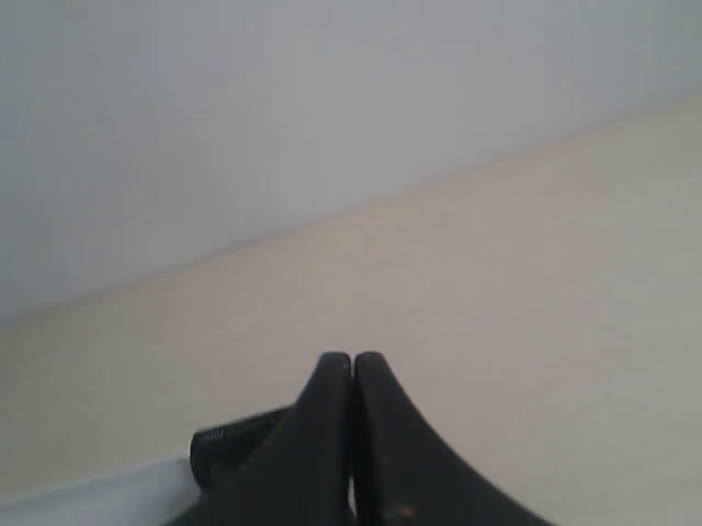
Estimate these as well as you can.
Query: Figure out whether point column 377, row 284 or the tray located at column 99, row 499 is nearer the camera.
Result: tray located at column 99, row 499
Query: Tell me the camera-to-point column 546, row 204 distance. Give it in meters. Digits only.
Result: 0.504
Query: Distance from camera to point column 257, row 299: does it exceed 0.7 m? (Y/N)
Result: N.
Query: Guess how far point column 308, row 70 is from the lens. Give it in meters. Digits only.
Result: 0.544
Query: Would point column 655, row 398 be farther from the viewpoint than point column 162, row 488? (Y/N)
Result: N.
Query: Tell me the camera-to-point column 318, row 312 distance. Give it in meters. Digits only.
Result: 0.496
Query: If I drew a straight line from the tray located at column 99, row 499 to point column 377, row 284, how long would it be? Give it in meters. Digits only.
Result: 0.277
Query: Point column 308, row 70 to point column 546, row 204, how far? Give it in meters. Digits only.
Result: 0.266
